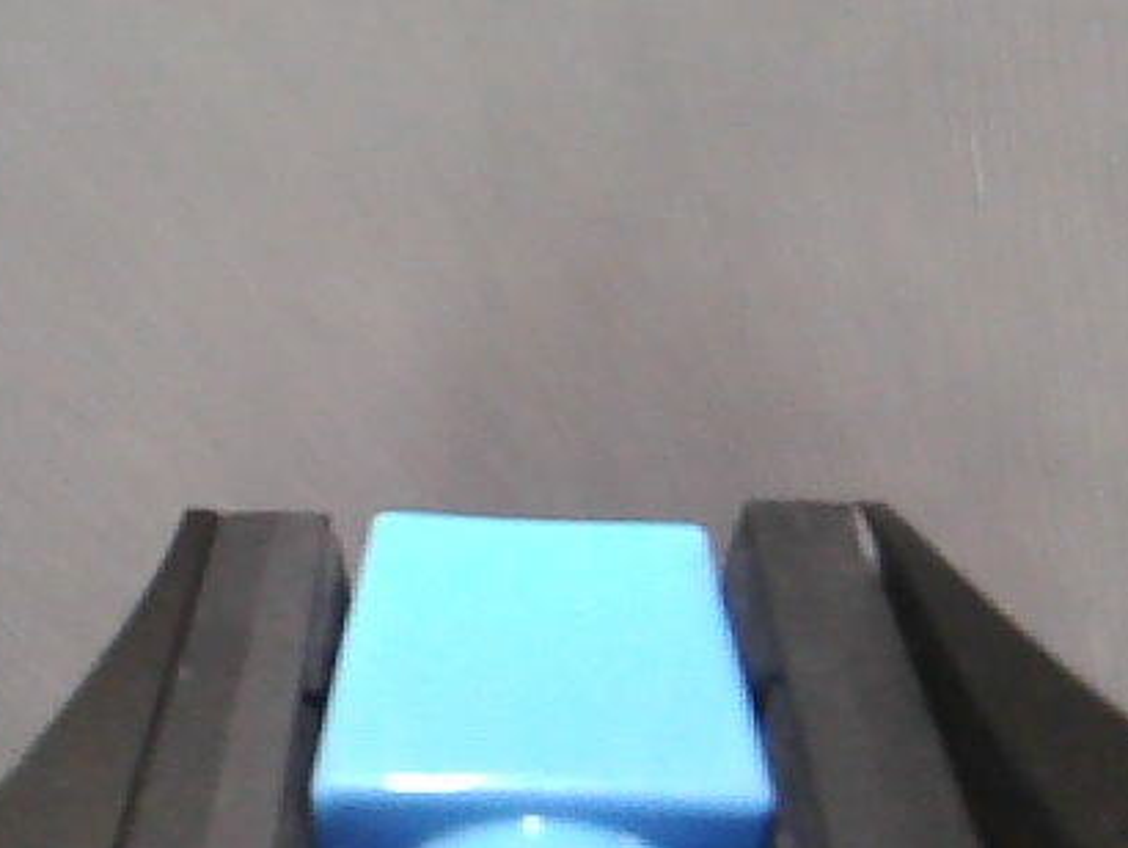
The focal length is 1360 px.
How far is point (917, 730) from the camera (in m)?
0.086
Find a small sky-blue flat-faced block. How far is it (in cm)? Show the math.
Position in the image: (540, 753)
Endpoints: (323, 729), (755, 729)
Span in pixels = 755 - 323 = 432 px
Real span ≈ 2.7 cm
Depth = focal length * real span / span in pixels = 1360 * 2.7 / 432 = 8.5 cm
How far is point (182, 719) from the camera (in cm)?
8.5
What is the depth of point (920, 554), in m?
0.102
